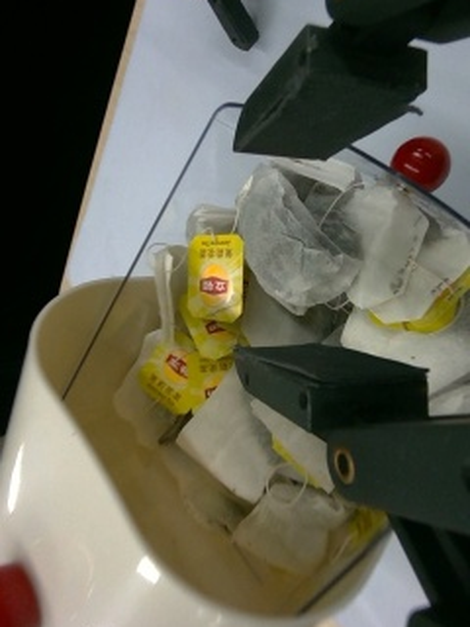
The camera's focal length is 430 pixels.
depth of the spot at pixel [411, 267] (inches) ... 5.0
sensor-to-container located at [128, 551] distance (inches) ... 3.9
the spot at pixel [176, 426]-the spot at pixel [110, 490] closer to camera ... spot at pixel [110, 490]
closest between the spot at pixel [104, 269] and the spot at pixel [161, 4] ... spot at pixel [161, 4]
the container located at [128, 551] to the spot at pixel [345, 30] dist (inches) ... 4.5
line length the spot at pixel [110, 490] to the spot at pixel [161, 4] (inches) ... 16.2
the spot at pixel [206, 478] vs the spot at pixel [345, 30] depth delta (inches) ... 4.6
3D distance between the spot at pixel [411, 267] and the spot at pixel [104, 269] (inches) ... 15.7
